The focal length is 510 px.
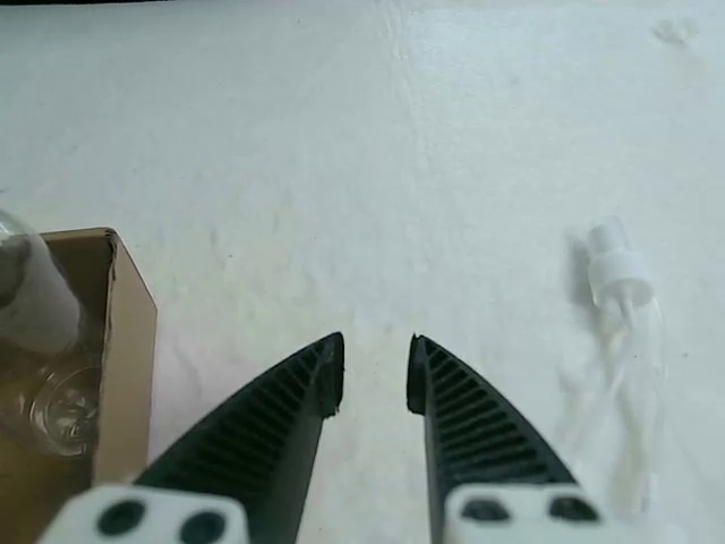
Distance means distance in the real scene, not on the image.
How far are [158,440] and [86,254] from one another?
0.234 ft

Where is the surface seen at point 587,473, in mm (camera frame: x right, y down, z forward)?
(79, 74, 188)

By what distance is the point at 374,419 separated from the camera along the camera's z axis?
19.5 cm

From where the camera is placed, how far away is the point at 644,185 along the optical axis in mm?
275

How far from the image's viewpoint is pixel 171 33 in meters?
0.331

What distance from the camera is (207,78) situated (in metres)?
0.306

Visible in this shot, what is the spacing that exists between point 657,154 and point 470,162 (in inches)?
4.27

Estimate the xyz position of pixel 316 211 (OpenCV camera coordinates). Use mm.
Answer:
(-28, -30, 252)

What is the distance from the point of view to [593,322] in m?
0.225

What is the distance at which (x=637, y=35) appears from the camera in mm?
358

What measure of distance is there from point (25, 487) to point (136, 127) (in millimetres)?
186

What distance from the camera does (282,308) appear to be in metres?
0.220

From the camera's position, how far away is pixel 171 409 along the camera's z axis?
19.3cm

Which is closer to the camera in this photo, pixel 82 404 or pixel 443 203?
pixel 82 404

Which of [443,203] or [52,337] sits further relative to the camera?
[443,203]

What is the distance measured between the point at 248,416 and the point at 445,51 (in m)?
0.300

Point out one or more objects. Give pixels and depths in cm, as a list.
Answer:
- box wall (128, 341): 16.9 cm

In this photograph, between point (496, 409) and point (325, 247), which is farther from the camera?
point (325, 247)
